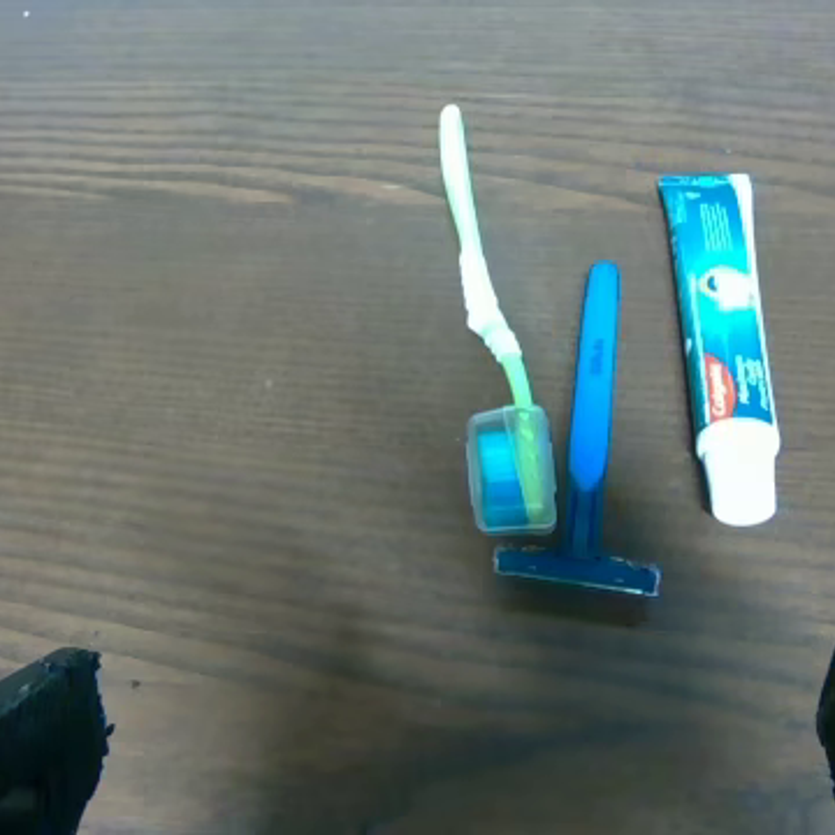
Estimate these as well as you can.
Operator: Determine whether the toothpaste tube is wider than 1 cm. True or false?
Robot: true
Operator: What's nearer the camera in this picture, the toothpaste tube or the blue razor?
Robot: blue razor
